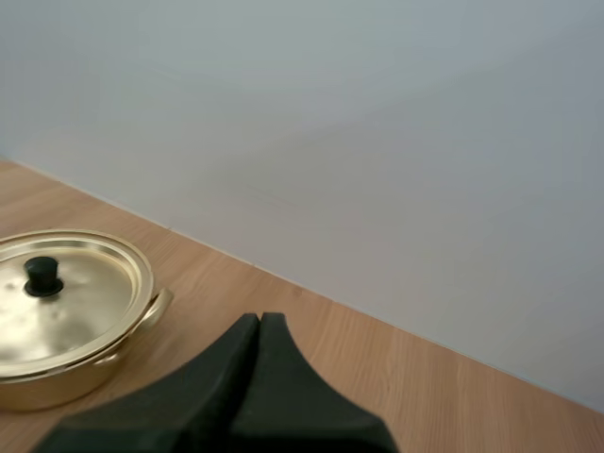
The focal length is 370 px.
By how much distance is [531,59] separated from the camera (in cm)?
29.5

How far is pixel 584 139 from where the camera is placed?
0.306 metres

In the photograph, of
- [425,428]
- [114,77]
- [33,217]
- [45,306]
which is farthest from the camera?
[33,217]

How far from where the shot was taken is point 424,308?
0.437 metres

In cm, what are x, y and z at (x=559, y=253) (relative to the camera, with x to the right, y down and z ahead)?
(25.0, 2.3, 35.5)

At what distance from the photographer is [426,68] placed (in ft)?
1.065

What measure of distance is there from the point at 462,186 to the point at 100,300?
349mm

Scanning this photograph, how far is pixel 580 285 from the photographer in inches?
14.23

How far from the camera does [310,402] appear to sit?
6.4 cm

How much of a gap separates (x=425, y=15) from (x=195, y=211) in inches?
13.84

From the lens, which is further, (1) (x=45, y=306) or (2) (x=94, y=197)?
(2) (x=94, y=197)

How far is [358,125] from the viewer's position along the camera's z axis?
1.207 feet

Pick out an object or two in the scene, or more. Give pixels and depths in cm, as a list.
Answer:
- pot [57,382]: 26.6 cm
- black knob [42,276]: 28.7 cm

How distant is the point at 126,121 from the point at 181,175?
0.320 feet

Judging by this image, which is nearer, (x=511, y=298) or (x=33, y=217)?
(x=511, y=298)

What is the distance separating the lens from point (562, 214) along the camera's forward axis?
339 mm

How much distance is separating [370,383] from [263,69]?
34.6 centimetres

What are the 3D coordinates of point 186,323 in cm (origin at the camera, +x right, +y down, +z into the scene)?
(-12.9, 10.1, 39.8)
